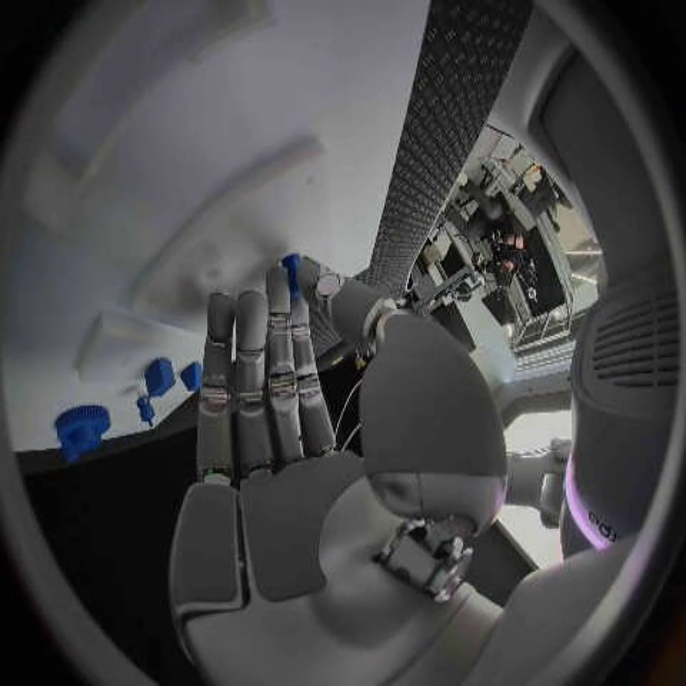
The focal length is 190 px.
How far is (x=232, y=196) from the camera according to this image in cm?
6.2

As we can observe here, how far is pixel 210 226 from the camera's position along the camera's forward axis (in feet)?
0.21

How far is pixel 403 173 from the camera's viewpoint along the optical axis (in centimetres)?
12.1

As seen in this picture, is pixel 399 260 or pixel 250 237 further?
pixel 399 260

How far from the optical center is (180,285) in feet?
0.25

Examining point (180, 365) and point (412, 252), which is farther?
point (412, 252)

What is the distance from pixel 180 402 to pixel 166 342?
162mm

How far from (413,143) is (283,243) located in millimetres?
102

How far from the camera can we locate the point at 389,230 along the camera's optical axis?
0.619ft

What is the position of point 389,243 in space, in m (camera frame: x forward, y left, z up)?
(0.216, -0.061, 0.094)

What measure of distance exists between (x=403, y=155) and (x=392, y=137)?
0.106 ft

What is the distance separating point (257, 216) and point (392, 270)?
0.27 meters

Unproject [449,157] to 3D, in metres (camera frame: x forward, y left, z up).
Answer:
(0.122, -0.096, 0.127)

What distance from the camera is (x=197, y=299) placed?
9.2 cm

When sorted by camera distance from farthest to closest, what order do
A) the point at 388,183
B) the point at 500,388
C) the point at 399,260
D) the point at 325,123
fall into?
the point at 500,388
the point at 399,260
the point at 388,183
the point at 325,123

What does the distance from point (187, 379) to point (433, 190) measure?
0.27 metres

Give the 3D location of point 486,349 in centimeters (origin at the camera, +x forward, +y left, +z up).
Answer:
(318.2, -294.8, -12.8)

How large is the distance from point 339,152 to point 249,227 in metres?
0.05

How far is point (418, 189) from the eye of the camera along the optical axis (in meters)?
0.15

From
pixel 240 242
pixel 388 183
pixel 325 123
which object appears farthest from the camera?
pixel 388 183

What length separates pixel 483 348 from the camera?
10.550ft

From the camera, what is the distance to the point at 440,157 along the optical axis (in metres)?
0.12

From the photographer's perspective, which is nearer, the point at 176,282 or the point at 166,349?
the point at 176,282
